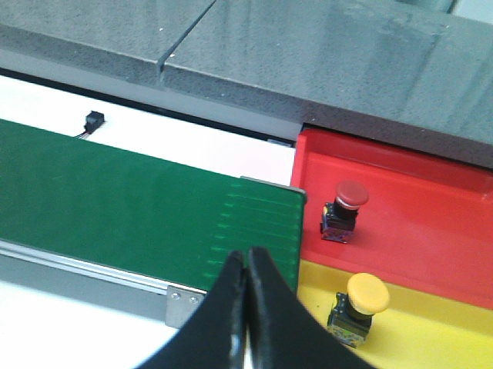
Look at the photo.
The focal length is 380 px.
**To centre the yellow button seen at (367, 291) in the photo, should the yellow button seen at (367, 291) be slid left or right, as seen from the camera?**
left

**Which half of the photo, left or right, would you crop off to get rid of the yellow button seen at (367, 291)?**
right

